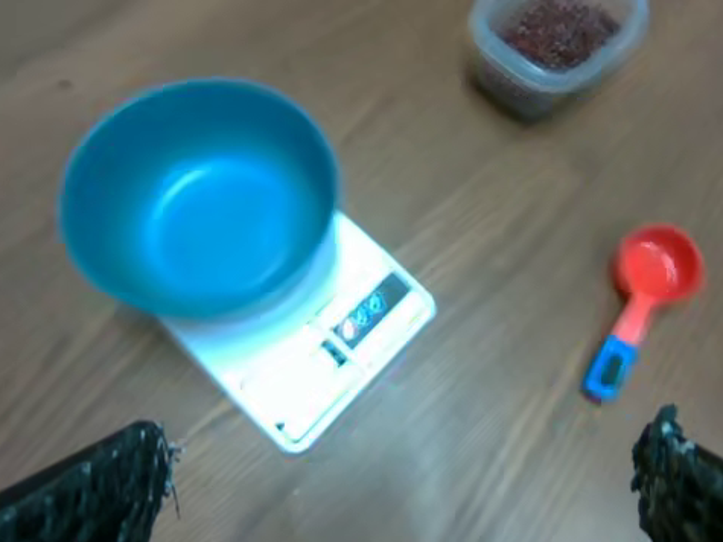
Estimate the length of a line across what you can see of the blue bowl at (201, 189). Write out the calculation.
True size ≈ 15.9 cm
Opposite edges: (190, 315), (207, 80)
Size in pixels = √((207 - 190)² + (315 - 80)²) = 236 px
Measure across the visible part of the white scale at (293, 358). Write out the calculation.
True size ≈ 15.3 cm
Opposite edges: (226, 392), (374, 243)
Size in pixels = √((374 - 226)² + (392 - 243)²) = 210 px
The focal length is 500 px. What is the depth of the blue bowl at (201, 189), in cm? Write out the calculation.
Depth = focal length × true size / size in pixels = 500 × 15.9 / 236 = 33.7 cm
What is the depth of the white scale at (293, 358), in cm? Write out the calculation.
Depth = focal length × true size / size in pixels = 500 × 15.3 / 210 = 36.4 cm
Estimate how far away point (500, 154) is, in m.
0.458
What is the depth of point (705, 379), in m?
0.398
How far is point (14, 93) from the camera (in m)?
0.435
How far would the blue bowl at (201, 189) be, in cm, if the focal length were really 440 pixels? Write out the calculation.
Depth = focal length × true size / size in pixels = 440 × 15.9 / 236 = 29.6 cm
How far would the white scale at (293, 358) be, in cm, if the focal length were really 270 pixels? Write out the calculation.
Depth = focal length × true size / size in pixels = 270 × 15.3 / 210 = 19.7 cm
